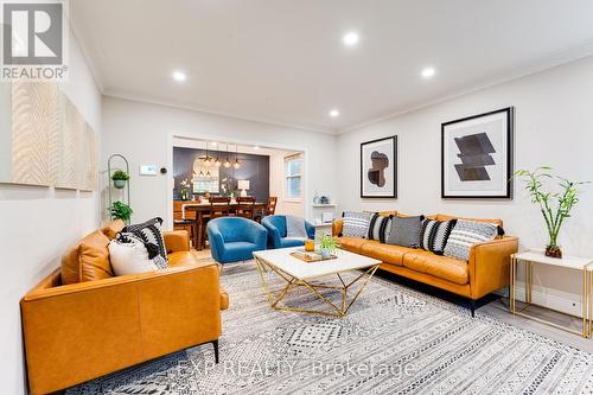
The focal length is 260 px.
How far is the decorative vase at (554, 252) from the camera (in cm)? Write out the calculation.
Edge pixels: (544, 252), (562, 252)
Real size ~ 17.1 cm
Apparent size = 562 - 544 = 18 px
Depth = focal length * real size / apparent size = 260 * 17.1 / 18 = 247.0 cm
